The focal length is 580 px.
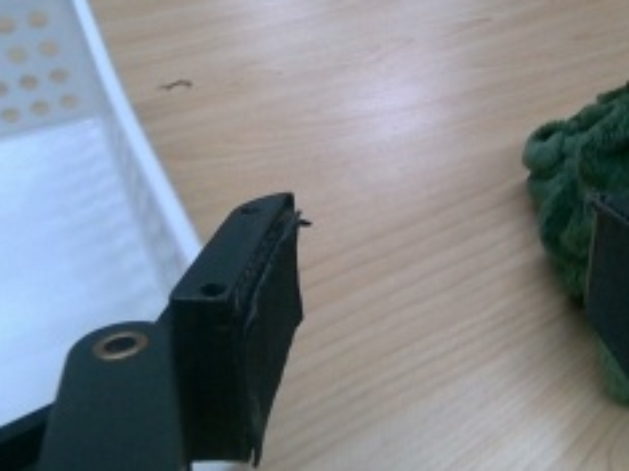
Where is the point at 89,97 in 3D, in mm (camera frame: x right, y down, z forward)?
(-118, -74, 317)

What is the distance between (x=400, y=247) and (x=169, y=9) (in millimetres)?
278

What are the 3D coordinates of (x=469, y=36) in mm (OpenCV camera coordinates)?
(109, -141, 392)

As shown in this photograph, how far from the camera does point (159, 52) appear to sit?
1.254ft

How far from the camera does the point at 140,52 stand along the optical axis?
1.256 ft

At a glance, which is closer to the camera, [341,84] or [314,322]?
[314,322]

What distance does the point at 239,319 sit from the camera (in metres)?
0.074

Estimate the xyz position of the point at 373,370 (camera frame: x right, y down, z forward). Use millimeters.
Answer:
(22, 50, 216)

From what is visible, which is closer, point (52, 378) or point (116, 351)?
point (116, 351)

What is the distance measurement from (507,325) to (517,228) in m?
0.056

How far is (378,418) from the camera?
20.3 cm

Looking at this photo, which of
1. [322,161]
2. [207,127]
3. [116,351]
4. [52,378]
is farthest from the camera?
[207,127]

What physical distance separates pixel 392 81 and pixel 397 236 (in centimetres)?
13.1

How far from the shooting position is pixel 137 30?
15.91 inches

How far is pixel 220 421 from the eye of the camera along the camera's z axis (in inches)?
3.01

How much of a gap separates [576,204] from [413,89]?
16.0 centimetres

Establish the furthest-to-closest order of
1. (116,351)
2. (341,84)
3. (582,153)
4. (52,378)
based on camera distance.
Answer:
(341,84) > (52,378) > (582,153) > (116,351)

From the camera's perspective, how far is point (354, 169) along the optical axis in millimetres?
295

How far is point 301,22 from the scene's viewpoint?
407mm

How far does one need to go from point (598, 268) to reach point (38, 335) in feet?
0.678

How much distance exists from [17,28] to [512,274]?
25.7 centimetres

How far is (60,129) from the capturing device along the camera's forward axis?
12.63 inches

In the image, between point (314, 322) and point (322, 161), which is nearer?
point (314, 322)
